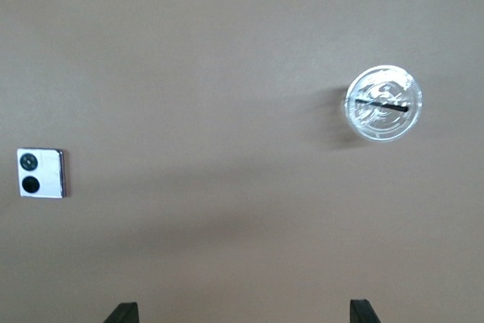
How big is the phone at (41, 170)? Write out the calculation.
True size ~ 8.8 cm
Endpoints: (41, 148), (41, 198)
Apparent size = 198 - 148 = 50 px
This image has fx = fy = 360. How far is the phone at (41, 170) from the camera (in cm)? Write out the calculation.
Distance = focal length * true size / apparent size = 360 * 8.8 / 50 = 63.4 cm
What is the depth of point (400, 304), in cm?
66.1
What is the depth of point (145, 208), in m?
0.64
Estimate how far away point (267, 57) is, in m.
0.59
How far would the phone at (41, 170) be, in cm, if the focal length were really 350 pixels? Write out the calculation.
Distance = focal length * true size / apparent size = 350 * 8.8 / 50 = 61.6 cm
